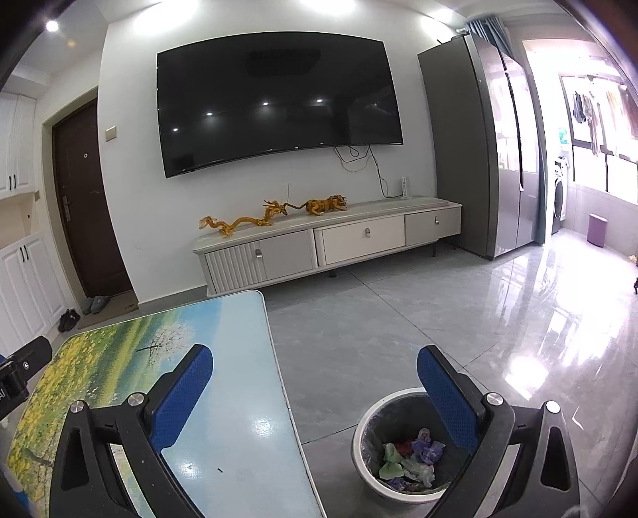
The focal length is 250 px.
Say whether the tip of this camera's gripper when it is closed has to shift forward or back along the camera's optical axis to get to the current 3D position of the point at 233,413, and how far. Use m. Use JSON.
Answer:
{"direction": "forward", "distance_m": 0.106}

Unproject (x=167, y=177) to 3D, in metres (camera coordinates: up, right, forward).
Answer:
(0.577, -0.847, 1.139)

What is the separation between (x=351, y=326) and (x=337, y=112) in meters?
1.28

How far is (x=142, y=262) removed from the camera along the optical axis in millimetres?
1327

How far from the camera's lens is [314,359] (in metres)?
0.94

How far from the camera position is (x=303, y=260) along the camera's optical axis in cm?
135.5

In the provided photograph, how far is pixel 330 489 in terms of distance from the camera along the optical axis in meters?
0.46

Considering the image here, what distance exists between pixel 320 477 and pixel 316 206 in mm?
1316

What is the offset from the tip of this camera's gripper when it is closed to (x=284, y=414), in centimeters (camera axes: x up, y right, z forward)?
(-10.9, -3.3, 10.2)

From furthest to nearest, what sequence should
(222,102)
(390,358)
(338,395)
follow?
(222,102) > (390,358) > (338,395)

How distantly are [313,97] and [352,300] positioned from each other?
4.110 feet

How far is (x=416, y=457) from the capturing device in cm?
42.0

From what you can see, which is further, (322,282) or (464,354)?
(322,282)

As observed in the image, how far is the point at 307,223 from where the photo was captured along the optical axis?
4.250ft

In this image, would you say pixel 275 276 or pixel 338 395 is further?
pixel 275 276

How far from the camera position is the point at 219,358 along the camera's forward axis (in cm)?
32.3

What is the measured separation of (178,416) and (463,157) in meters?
2.00

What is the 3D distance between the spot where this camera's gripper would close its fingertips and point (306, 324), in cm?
103.8

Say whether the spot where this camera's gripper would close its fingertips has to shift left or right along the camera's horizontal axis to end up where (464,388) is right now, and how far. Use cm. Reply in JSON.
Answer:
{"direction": "right", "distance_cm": 5.2}

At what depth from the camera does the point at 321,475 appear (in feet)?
1.64

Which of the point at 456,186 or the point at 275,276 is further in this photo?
the point at 456,186

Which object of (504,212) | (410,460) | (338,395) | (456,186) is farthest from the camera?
(456,186)

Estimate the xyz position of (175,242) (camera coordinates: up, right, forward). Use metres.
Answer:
(0.225, -0.871, 1.351)

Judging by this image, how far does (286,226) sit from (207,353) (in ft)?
3.99

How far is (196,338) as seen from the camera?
0.37 m

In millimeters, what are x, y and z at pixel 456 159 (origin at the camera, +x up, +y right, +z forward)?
(903, 1078, 1480)

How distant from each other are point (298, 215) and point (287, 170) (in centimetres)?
30.0
